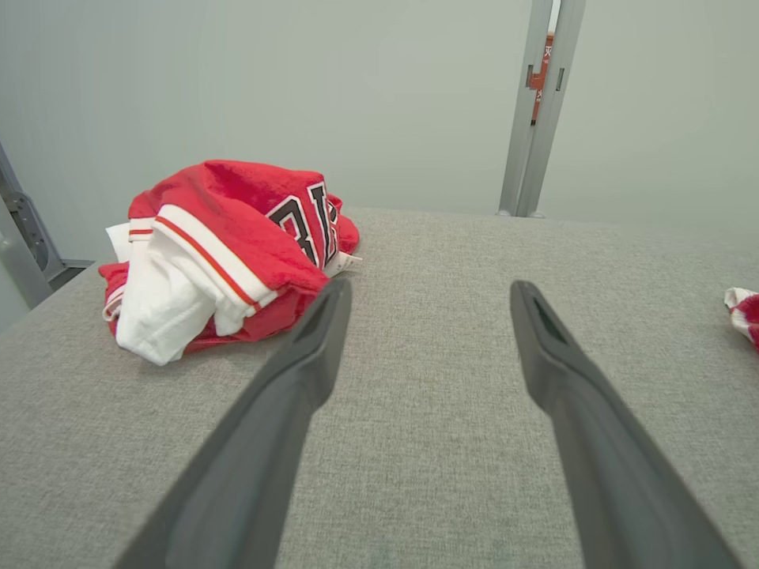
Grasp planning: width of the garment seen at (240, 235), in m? About 0.109m
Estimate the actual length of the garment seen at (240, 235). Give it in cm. About 18.7cm
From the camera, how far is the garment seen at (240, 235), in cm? About 21.6cm
